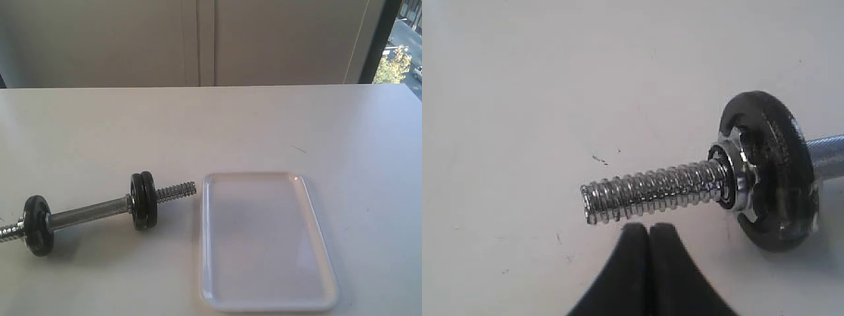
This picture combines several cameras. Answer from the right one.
Along the viewing direction, how far away is the point at <660, 258>?
(A) 5.0 cm
(B) 2.6 cm
(C) 9.7 cm
(D) 1.3 cm
Answer:
C
How much extra distance from the camera does the point at <575, 122> have compared with the point at <672, 294>?
(A) 38.0 cm
(B) 55.3 cm
(C) 17.9 cm
(D) 26.0 cm
Answer:
D
Please report the distance between the lens and the disc near <772, 169>.
(A) 10.8 cm
(B) 21.6 cm
Answer:
B
For my depth test, please say which of the point at <739, 208> and the point at <691, 88> is the farther object.
(A) the point at <691, 88>
(B) the point at <739, 208>
Answer:
A
How far does the point at <737, 66> lie from the point of view of this shot?
(A) 59.7 cm
(B) 40.5 cm
Answer:
B
